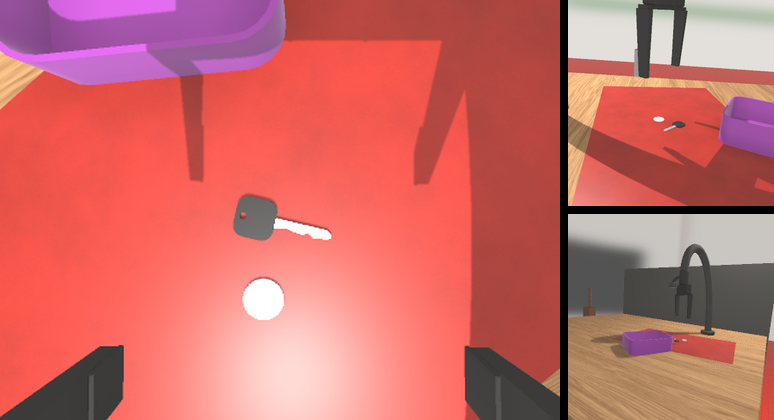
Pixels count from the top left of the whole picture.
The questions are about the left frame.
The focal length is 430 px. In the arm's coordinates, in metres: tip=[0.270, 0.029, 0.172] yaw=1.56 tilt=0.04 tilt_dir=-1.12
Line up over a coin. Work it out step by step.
Coin: at (263, 299)
Going straight down, the gripper lands at: (298, 281)
Gap right in the image ≈ -0.021 m
Gap up in the image ≈ -0.010 m
Image right, in the arm's axes = (cos(yaw), sin(yaw)) = (cos(1.56), sin(1.56)) = (0.011, 1.000)
Image up, in the arm's axes = (-sin(yaw), cos(yaw)) = (-1.000, 0.011)
Move = gap right · image right + gap up · image up = -0.021 · (0.011, 1.000) + (-0.010) · (-1.000, 0.011) = (0.010, -0.021) m
Target = tip + move = (0.270, 0.029) + (0.010, -0.021) = (0.280, 0.008) m
Distance to move = √(0.010² + (-0.021)²) = 0.023 m
Lined up before the move (within 0.02 m)? 0.023 ≥ 0.02, so no
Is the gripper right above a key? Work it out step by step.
Key: at (266, 220)
Going straight down, the gripper lands at: (298, 281)
Gap right in the image ≈ -0.018 m
Gap up in the image ≈ 0.037 m
Image right, in the arm's axes = (cos(yaw), sin(yaw)) = (cos(1.56), sin(1.56)) = (0.011, 1.000)
Image up, in the arm's axes = (-sin(yaw), cos(yaw)) = (-1.000, 0.011)
Move = gap right · image right + gap up · image up = -0.018 · (0.011, 1.000) + 0.037 · (-1.000, 0.011) = (-0.037, -0.018) m
Target = tip + move = (0.270, 0.029) + (-0.037, -0.018) = (0.233, 0.011) m
Distance to move = √((-0.037)² + (-0.018)²) = 0.041 m
Lined up (within 0.02 m)? 0.041 ≥ 0.02, so no
